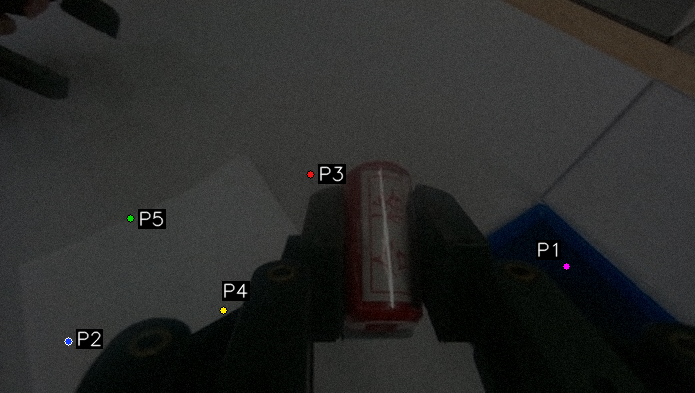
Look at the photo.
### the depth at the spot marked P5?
23.7 cm.

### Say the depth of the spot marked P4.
19.9 cm.

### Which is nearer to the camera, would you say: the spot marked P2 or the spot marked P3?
The spot marked P2.

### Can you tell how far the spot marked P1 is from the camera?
19.5 cm.

